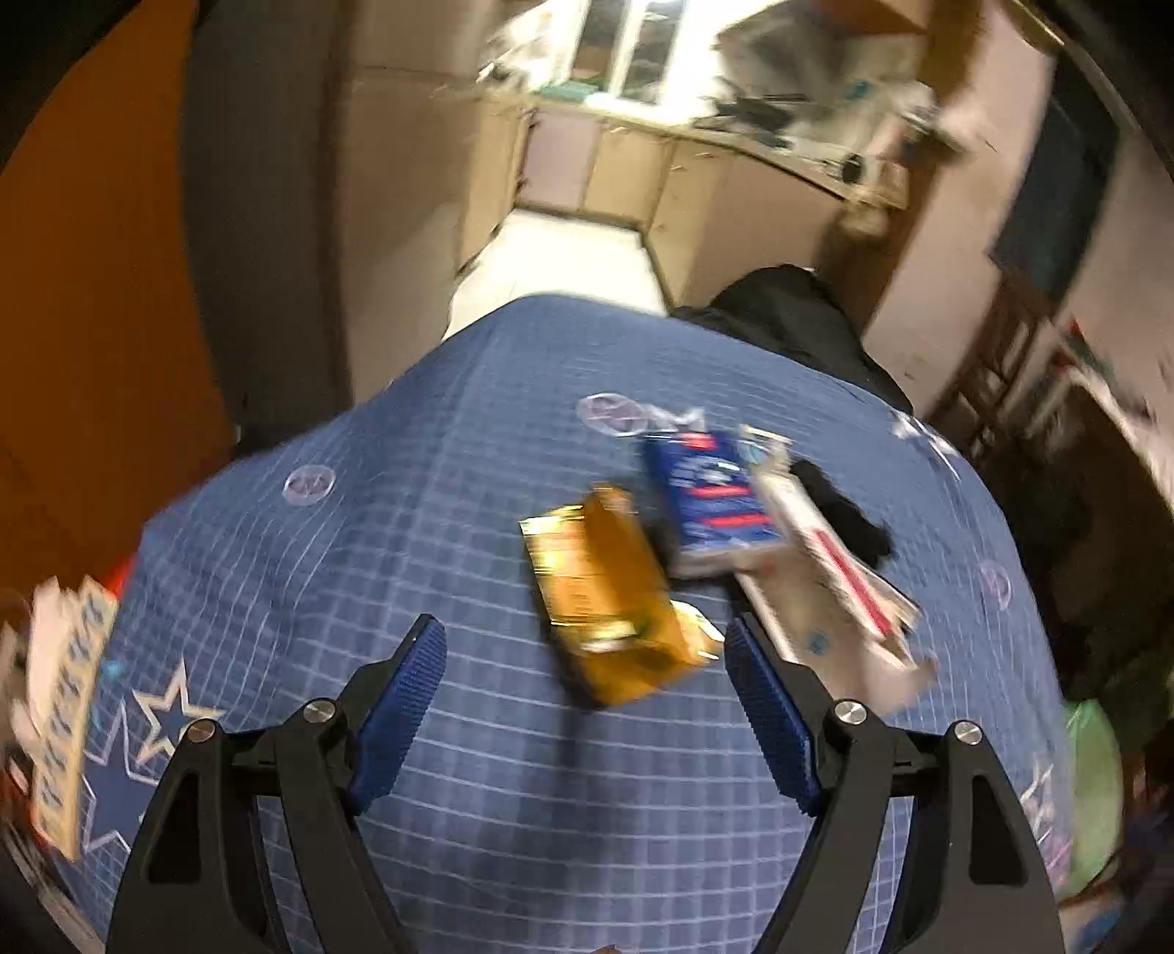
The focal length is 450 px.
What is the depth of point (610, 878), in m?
0.132
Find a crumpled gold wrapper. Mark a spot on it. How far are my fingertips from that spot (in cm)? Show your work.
Where the fingertips would meet: at (583, 618), depth ≈ 13.1 cm
Crumpled gold wrapper: at (610, 602), depth ≈ 18.1 cm
Forward = object depth - fingertip depth = 18.1 - 13.1 = 5.0 cm
Right of the fingertips ≈ 1.1 cm
Down from the fingertips ≈ 0.7 cm
Total distance = sqrt(forward^2 + right^2 + down^2) = sqrt(5.0^2 + 1.1^2 + 0.7^2) = 5.2 cm
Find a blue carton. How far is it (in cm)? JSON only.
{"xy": [709, 500], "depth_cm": 20.6}
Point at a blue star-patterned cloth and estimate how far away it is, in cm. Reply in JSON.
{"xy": [470, 845], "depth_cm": 13.2}
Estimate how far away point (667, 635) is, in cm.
16.9
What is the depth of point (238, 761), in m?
0.054
